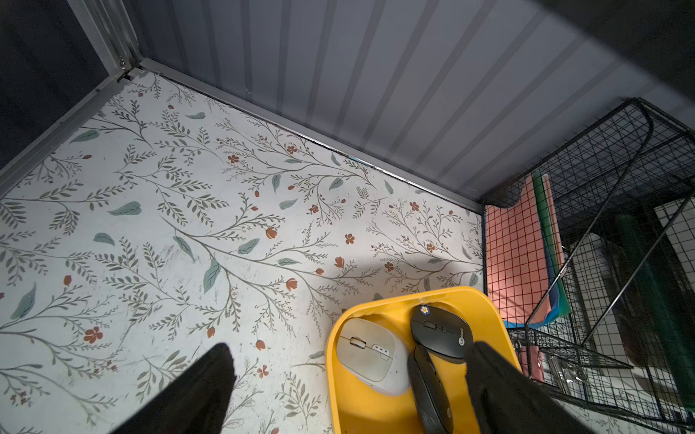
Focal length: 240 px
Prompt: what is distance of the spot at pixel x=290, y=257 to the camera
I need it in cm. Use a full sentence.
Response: The z-distance from the camera to the spot at pixel x=290, y=257 is 34.0 centimeters.

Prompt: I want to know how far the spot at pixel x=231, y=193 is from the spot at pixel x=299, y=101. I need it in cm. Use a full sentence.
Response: A string stretched from the spot at pixel x=231, y=193 to the spot at pixel x=299, y=101 would measure 19.8 centimeters.

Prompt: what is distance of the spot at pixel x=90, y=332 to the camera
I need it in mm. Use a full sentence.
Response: The distance between the lens and the spot at pixel x=90, y=332 is 246 millimeters.

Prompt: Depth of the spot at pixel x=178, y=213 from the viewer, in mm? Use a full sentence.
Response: The spot at pixel x=178, y=213 appears at a camera distance of 319 millimeters.

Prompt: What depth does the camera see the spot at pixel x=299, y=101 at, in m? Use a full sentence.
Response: Seen from the camera, the spot at pixel x=299, y=101 lies at a depth of 0.433 meters.

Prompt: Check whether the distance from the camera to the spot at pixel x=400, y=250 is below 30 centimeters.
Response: no

